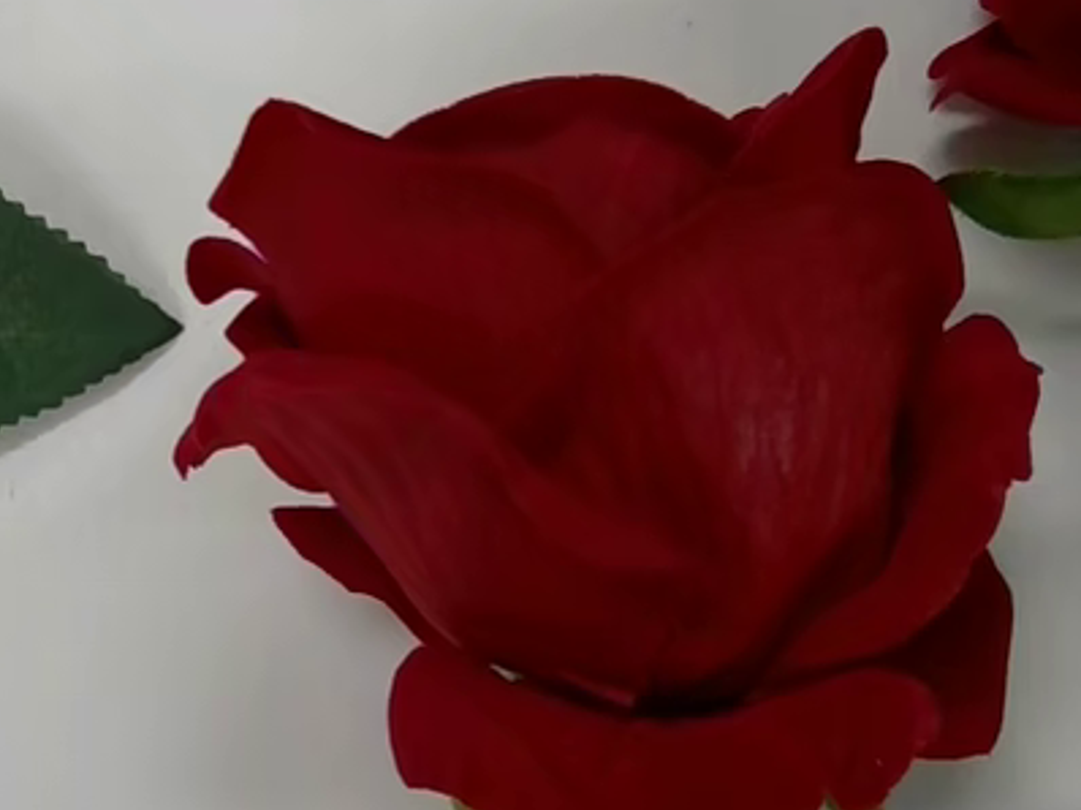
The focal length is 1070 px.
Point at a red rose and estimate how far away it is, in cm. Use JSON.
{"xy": [664, 477], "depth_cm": 8.8}
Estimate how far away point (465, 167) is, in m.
0.09
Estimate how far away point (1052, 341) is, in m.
0.15
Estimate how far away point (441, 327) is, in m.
0.09
